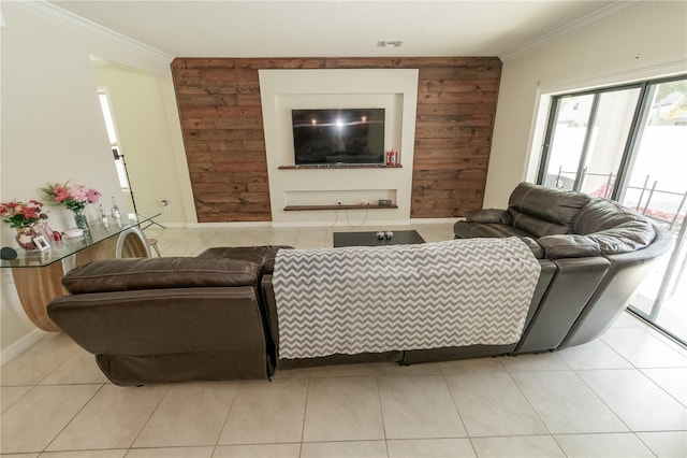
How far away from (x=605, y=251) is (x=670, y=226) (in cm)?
149

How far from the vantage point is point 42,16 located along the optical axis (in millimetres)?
2145

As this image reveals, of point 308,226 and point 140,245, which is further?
point 308,226

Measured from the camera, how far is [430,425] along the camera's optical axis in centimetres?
138

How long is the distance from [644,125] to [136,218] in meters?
4.49

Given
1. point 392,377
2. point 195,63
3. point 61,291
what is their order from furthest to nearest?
1. point 195,63
2. point 61,291
3. point 392,377

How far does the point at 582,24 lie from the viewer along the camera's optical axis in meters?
2.54

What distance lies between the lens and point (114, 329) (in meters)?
1.27

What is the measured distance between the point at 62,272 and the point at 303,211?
2809mm

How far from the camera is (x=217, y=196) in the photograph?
4320mm

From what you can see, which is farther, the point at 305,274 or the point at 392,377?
the point at 392,377

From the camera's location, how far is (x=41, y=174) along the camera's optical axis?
2.12 m

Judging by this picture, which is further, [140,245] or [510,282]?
[140,245]

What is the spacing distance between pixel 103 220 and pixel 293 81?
280cm

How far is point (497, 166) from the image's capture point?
4047 mm

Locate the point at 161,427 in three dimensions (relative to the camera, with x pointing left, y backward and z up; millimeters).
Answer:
(928, -1398, -1010)

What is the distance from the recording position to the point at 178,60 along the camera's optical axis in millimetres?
3727

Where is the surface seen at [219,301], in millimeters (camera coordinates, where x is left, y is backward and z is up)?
(554, -1225, -324)

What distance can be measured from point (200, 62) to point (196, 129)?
873 mm

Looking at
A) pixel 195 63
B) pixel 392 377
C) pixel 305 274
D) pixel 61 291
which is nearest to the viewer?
pixel 305 274

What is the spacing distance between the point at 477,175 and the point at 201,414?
4430 millimetres

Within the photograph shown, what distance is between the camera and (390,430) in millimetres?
1356

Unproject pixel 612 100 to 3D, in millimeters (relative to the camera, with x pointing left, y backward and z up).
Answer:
(-2783, -2838, 1328)
